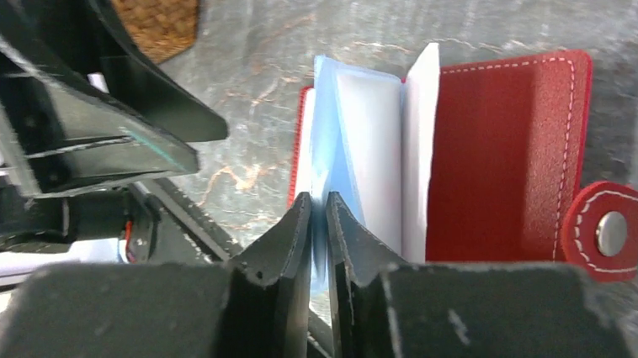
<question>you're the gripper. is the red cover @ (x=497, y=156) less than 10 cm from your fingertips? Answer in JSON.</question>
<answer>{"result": true}</answer>
